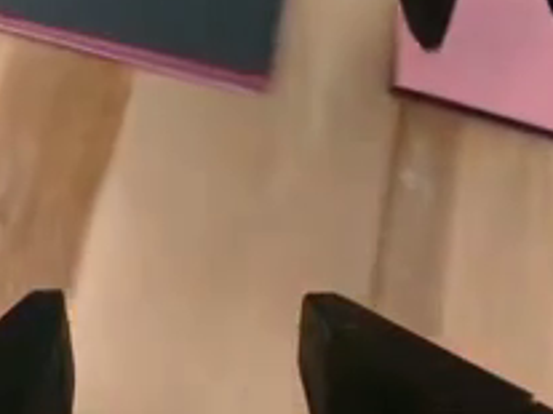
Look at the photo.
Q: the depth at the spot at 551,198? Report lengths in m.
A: 0.243 metres.
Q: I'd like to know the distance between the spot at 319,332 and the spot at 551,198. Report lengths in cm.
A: 15.6 centimetres.
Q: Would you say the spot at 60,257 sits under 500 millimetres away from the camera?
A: Yes.
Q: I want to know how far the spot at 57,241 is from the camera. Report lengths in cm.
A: 20.3 centimetres.
